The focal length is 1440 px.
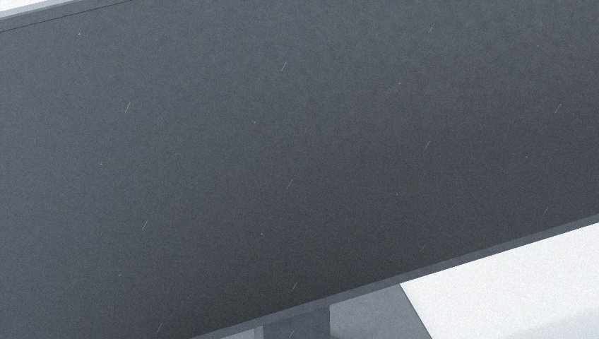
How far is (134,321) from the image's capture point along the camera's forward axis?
1033 mm

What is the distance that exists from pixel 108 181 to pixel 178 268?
0.105m

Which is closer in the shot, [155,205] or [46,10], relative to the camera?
[46,10]

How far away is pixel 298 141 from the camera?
3.208 ft

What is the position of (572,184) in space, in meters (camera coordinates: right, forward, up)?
(0.211, 1.114, -0.012)

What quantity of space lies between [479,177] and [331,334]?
196mm

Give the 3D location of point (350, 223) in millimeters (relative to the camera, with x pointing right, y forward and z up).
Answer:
(37, 1050, -39)

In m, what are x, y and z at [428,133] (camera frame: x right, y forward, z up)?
(0.091, 1.019, 0.026)

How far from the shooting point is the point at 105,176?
93.5 cm

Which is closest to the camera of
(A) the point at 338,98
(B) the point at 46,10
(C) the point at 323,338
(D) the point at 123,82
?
(B) the point at 46,10

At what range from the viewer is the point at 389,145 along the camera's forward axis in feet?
3.321

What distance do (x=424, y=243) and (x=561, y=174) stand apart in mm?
118

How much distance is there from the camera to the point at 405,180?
104.2 centimetres

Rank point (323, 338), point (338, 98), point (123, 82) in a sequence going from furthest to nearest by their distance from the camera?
1. point (323, 338)
2. point (338, 98)
3. point (123, 82)

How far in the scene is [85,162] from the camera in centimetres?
92.1

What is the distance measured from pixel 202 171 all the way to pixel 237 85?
0.234 ft

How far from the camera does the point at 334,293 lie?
109.4 centimetres

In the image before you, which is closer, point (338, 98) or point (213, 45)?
point (213, 45)

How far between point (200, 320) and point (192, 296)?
2.8cm

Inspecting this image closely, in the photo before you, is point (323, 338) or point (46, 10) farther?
point (323, 338)

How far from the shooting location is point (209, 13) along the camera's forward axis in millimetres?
881

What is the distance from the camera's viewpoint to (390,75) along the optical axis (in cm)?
96.9

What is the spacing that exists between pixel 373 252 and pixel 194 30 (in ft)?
0.892
